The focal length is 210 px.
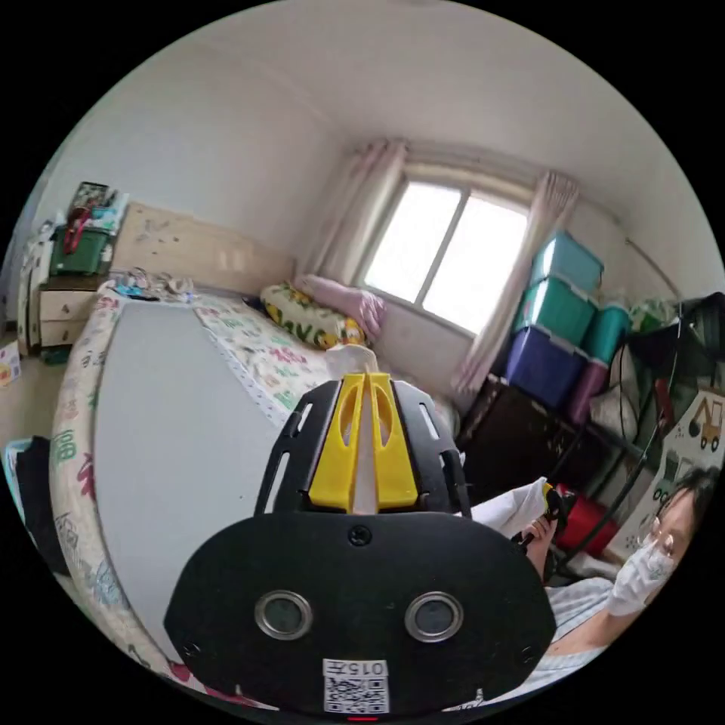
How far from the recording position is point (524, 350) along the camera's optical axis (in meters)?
1.116

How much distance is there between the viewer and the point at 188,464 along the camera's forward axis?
0.343 metres

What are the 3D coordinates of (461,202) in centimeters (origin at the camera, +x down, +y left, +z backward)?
(-207.3, -120.7, -198.2)

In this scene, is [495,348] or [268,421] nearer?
[268,421]

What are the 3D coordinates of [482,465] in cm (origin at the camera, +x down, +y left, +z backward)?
(64.8, -80.1, -122.0)

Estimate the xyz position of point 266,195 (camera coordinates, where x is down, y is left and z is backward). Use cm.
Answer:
(-213.8, 119.9, -190.2)

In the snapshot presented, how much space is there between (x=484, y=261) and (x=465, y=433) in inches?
73.30

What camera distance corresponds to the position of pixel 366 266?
8.443 feet

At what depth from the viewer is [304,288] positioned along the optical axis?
2.068 meters

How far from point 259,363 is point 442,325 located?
5.793 ft

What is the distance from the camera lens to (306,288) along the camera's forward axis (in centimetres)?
206.0

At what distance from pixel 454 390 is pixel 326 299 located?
152.8cm

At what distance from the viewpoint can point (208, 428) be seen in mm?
471

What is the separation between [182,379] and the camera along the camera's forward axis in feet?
1.904

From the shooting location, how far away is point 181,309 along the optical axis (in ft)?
3.762

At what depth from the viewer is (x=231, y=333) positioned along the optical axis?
1.195 m

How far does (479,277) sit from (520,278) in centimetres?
56.9

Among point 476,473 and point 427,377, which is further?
point 427,377

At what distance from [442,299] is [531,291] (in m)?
1.031

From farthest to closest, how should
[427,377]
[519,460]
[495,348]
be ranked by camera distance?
1. [427,377]
2. [495,348]
3. [519,460]

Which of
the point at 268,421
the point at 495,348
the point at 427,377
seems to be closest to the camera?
the point at 268,421

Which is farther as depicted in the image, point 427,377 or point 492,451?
point 427,377

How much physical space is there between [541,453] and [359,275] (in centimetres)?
265.9
